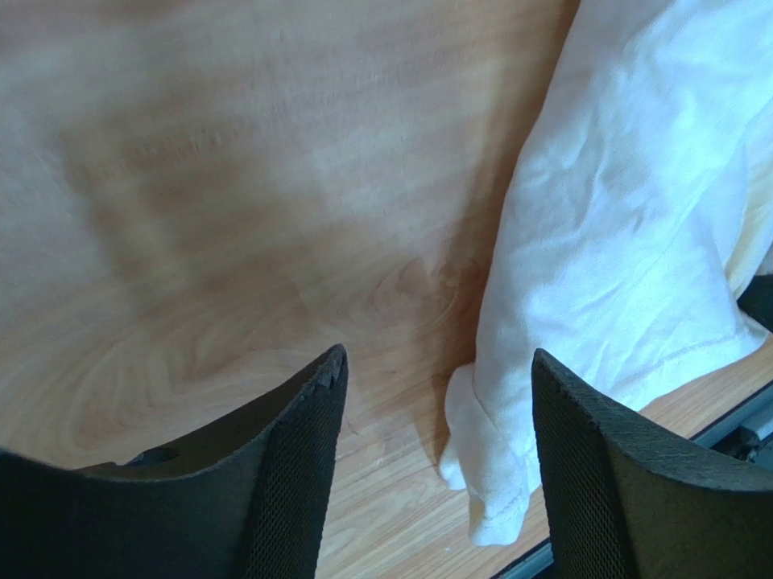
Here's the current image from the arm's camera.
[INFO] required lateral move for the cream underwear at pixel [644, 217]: right
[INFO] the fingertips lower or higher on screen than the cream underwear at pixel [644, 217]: lower
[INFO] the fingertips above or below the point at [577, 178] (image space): below
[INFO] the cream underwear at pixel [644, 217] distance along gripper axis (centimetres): 5.3
